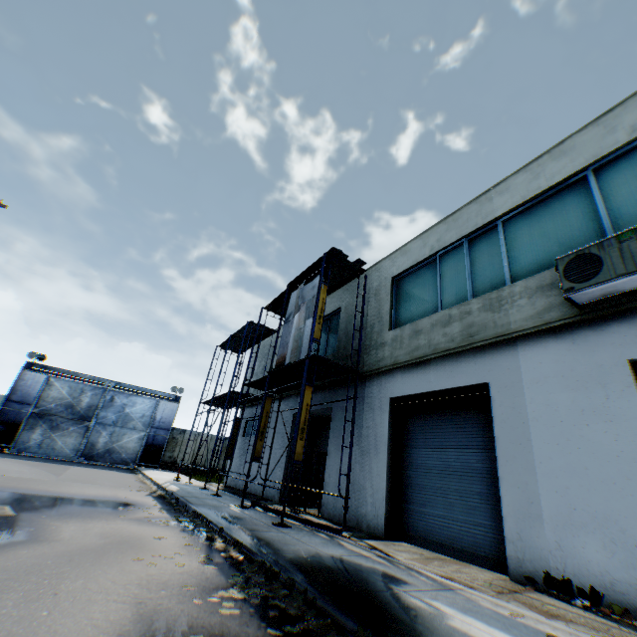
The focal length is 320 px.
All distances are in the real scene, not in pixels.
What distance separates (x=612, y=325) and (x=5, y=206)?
18629 mm

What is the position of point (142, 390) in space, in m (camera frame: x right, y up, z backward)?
(-15.52, -6.38, -28.14)

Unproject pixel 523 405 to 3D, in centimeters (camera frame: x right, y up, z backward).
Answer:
(457, -195, -711)

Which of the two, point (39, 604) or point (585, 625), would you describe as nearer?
point (39, 604)

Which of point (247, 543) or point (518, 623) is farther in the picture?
point (247, 543)

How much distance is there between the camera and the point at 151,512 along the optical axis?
341 inches

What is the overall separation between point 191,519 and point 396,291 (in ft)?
32.6

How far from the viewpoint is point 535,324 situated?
732cm

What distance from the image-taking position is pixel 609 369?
6039 millimetres

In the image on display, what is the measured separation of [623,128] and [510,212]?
2.70m

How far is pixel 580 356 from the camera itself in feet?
21.3

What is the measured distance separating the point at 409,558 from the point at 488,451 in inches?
120

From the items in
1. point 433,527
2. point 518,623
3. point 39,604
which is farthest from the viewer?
point 433,527

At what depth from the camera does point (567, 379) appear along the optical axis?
21.5 ft

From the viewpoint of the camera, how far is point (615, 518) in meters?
5.30

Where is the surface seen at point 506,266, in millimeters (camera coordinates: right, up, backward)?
(5127, 1428, -8703)

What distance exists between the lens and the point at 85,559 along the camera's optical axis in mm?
4445

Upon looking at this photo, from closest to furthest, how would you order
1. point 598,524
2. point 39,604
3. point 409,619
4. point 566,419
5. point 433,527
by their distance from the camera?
point 39,604 < point 409,619 < point 598,524 < point 566,419 < point 433,527

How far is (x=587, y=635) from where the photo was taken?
12.8 feet

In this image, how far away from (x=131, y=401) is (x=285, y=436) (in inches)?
715

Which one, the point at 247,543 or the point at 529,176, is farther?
the point at 529,176

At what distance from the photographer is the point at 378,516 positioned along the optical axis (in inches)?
371

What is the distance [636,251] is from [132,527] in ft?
36.3
